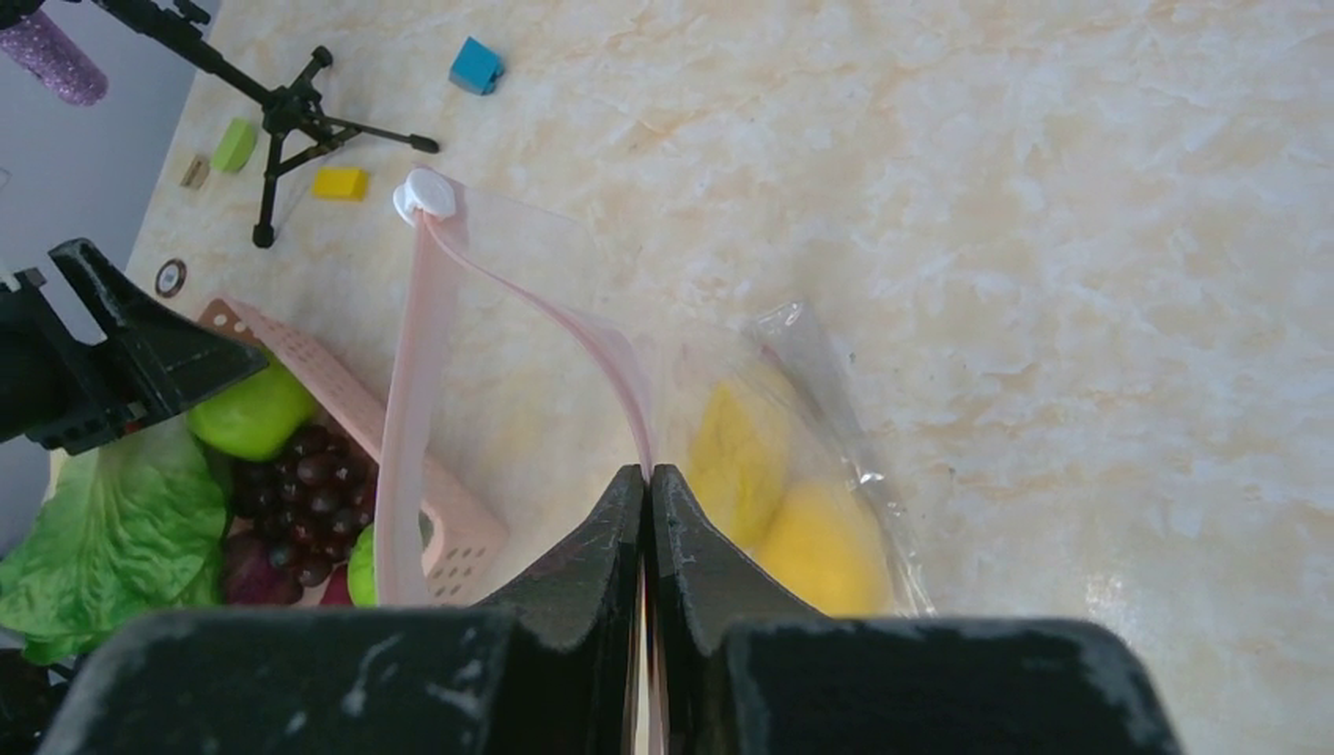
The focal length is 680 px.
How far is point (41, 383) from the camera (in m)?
0.338
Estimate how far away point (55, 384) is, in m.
0.345
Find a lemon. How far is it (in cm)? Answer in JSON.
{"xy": [817, 551], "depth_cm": 31.6}
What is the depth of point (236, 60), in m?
0.698
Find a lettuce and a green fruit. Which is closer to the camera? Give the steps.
Lettuce: pixel (118, 557), depth: about 39.4 cm
Green fruit: pixel (257, 412), depth: about 44.9 cm
Compare the depths: 39.4 < 44.9
Answer: lettuce
